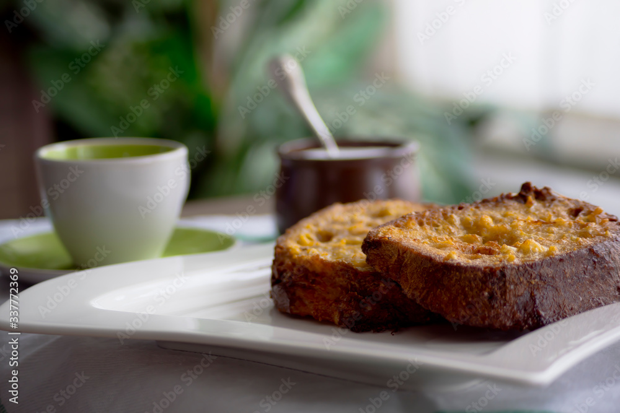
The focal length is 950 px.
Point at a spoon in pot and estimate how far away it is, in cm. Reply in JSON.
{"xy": [301, 98], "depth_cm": 62.5}
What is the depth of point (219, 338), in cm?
37.8
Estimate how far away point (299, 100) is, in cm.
62.2
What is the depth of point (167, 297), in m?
0.443
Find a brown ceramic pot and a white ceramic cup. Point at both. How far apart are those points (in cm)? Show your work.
Brown ceramic pot: pixel (343, 176), depth ≈ 55.3 cm
White ceramic cup: pixel (113, 195), depth ≈ 51.8 cm
Gap in the image plane ≈ 12.8 cm
Depth gap = 55.3 − 51.8 = 3.5 cm
Distance = √(gap in the image plane² + depth gap²) = √(12.8² + 3.5²) = 13.3 cm
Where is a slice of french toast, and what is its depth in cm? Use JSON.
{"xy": [341, 269], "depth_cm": 42.7}
